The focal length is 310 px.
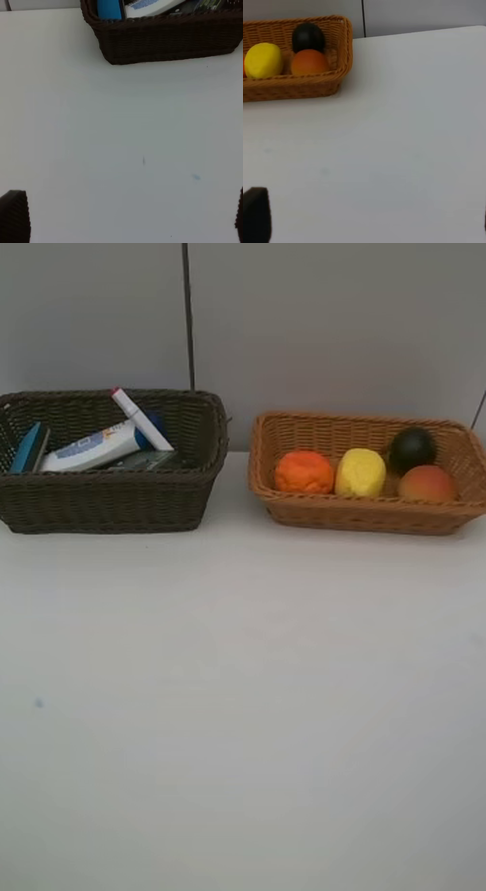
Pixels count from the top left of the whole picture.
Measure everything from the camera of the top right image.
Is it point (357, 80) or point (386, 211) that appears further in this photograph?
point (357, 80)

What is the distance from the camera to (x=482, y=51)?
2.008 feet

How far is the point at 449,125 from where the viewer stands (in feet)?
1.598

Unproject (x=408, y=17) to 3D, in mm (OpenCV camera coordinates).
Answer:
(96, -226, 677)

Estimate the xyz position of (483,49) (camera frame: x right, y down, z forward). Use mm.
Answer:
(236, -143, 614)

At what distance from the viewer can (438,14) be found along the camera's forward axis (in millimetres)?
672

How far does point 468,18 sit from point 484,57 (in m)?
0.129

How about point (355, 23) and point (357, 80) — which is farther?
point (355, 23)

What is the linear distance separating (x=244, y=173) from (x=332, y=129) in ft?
0.468

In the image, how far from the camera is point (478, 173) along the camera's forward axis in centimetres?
42.7

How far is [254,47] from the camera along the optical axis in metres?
0.542

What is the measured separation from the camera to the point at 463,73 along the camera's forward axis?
0.569m

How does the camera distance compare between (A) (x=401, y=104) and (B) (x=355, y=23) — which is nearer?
(A) (x=401, y=104)

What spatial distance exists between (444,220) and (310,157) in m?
0.205

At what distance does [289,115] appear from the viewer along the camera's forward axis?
0.515m

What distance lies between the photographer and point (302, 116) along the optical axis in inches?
20.16

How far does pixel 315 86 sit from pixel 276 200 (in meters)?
0.189
